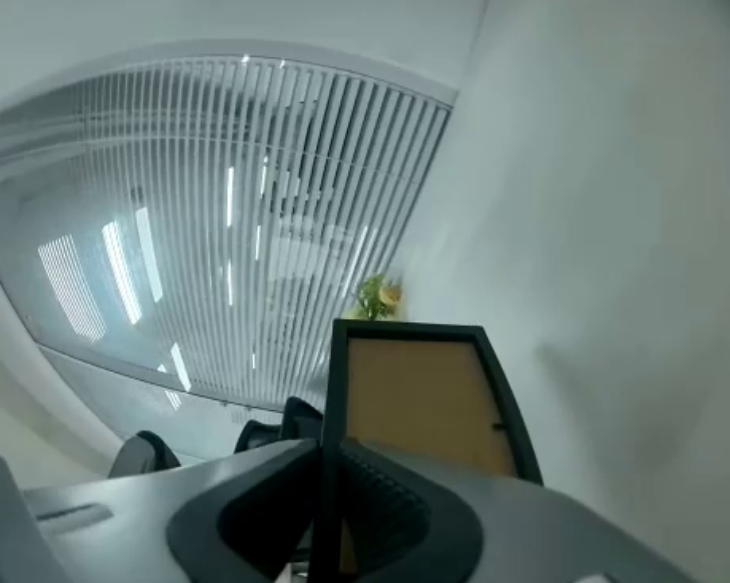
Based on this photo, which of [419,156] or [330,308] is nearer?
[419,156]

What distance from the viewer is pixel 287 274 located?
590 millimetres

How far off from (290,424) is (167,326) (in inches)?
21.25

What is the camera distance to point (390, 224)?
0.541 meters

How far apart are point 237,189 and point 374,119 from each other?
316mm

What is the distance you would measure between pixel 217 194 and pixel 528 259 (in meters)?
0.571

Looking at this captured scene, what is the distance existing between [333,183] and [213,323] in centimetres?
54.7

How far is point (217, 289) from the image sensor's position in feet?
1.946

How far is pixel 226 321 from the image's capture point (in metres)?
0.657

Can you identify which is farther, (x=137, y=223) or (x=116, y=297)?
(x=116, y=297)

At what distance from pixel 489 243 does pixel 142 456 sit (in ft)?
1.181

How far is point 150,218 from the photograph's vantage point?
17.95 inches

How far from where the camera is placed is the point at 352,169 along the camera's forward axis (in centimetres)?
47.0

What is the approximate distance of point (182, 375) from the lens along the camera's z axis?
2.590 ft

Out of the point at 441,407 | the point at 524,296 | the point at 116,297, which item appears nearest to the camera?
the point at 441,407

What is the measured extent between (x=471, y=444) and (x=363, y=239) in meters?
0.494

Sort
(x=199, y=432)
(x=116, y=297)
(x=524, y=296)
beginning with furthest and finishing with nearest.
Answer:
1. (x=199, y=432)
2. (x=116, y=297)
3. (x=524, y=296)

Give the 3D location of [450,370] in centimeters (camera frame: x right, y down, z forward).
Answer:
(4.9, 4.4, 12.9)

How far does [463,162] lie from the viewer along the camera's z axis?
1.098ft

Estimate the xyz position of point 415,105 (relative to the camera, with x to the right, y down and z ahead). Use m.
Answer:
(0.105, -0.355, 0.407)

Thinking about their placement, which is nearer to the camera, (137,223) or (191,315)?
(137,223)

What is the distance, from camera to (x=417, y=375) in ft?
0.414

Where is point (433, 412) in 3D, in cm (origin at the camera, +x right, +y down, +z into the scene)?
(3.7, 6.2, 11.5)
